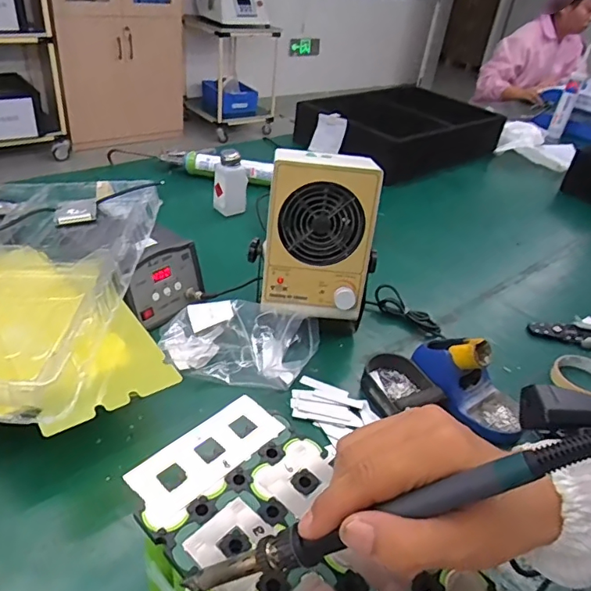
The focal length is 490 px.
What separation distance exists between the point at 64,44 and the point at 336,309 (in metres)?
2.34

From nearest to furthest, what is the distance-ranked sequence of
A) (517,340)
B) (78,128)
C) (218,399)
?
(218,399) < (517,340) < (78,128)

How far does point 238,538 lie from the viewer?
329 mm

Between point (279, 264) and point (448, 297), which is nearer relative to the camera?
point (279, 264)

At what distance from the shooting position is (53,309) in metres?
0.55

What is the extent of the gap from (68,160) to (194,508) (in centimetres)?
267.2

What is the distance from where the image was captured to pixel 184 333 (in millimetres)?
662

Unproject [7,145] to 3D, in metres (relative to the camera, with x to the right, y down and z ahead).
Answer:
(-1.412, -0.734, 2.353)

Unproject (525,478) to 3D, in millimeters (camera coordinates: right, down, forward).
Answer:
(103, 81, 226)

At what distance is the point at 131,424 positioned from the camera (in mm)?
563

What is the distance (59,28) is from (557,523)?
2.71 metres

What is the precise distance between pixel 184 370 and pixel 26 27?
232.5cm

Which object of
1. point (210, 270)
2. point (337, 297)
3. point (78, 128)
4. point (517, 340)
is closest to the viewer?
point (337, 297)

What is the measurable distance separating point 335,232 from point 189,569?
0.43 meters

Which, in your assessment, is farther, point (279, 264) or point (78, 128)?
point (78, 128)

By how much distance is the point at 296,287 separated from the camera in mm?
670

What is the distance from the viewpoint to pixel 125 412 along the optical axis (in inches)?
22.49

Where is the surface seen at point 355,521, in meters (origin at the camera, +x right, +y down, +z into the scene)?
(0.029, 0.108, 0.241)

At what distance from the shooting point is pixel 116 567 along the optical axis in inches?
17.30

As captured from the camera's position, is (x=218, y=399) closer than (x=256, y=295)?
Yes

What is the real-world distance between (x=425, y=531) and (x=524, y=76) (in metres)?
2.11

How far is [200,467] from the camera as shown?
369 mm

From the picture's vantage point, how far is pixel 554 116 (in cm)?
153.2
